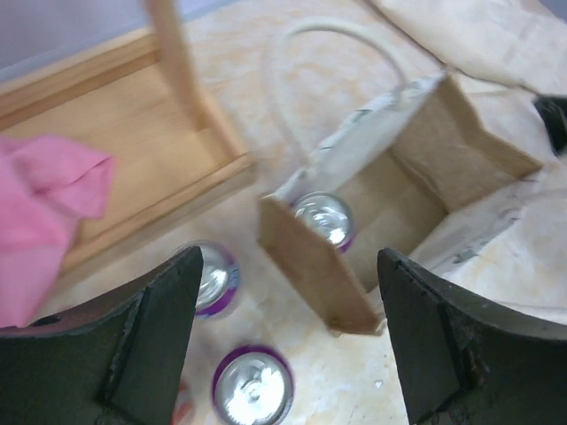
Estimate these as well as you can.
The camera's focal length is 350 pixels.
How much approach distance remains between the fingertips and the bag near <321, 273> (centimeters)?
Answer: 7.0 centimeters
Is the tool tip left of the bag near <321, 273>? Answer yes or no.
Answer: yes
